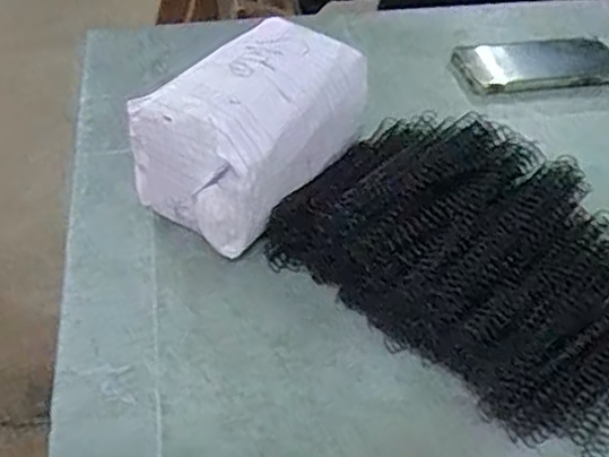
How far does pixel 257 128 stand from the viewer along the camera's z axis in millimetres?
498

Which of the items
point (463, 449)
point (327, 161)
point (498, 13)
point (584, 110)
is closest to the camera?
point (463, 449)

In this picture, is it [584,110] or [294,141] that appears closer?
[294,141]

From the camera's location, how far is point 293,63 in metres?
0.553

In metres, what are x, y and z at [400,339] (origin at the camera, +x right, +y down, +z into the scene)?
(0.064, 0.075, 0.488)

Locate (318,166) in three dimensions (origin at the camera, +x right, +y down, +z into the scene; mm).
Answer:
(10, -48, 558)

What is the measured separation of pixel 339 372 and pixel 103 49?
1.474 ft

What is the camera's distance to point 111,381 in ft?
1.524

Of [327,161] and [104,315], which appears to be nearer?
[104,315]

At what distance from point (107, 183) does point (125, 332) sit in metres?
0.174

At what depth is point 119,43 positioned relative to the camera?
762mm

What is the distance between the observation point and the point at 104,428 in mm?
441

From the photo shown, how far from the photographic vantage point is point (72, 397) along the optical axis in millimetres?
455

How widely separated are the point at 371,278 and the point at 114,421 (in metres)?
0.199

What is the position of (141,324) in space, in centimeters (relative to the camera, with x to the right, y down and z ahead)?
(-11.4, 6.6, 49.8)

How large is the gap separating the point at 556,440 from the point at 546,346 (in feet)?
0.200

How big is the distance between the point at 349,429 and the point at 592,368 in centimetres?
16.3

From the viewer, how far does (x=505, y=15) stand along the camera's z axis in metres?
0.876

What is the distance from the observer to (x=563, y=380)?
1.526 ft

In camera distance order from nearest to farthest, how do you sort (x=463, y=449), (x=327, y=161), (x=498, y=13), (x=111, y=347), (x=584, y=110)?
1. (x=463, y=449)
2. (x=111, y=347)
3. (x=327, y=161)
4. (x=584, y=110)
5. (x=498, y=13)

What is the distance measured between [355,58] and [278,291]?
0.198 meters

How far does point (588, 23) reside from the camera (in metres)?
0.846

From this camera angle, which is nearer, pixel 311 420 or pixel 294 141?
pixel 311 420
